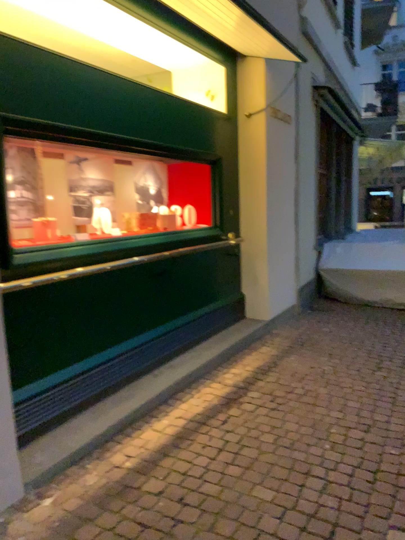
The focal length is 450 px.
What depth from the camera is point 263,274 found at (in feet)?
16.1

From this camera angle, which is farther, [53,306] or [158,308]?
[158,308]

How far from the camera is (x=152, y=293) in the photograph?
353 cm

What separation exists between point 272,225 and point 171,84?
181cm

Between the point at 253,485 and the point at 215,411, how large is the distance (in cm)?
82

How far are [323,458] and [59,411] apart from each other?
1542mm

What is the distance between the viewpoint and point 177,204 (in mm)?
4625

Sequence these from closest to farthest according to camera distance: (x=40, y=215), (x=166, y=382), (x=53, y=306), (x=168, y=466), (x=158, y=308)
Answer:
(x=168, y=466)
(x=53, y=306)
(x=40, y=215)
(x=166, y=382)
(x=158, y=308)

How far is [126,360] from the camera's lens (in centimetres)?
323

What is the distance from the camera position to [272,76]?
15.5ft

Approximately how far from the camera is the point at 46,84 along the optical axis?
2.55 metres

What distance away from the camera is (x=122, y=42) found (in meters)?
3.81

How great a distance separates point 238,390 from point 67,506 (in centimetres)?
162

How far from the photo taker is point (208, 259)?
14.1 feet

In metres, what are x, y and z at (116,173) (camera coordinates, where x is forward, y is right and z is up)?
(3.95, -0.75, 0.80)

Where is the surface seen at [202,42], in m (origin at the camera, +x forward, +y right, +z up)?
(3.98, 0.01, 1.96)

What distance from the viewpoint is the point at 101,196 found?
3764 millimetres

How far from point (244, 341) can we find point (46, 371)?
2.29 metres

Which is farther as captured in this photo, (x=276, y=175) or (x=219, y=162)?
(x=276, y=175)

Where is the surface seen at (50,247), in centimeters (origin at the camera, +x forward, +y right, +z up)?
(279, -94, 11)

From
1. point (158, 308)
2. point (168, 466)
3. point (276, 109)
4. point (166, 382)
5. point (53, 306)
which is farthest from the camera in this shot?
point (276, 109)

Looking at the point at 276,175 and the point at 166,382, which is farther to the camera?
the point at 276,175

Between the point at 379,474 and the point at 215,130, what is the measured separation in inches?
131
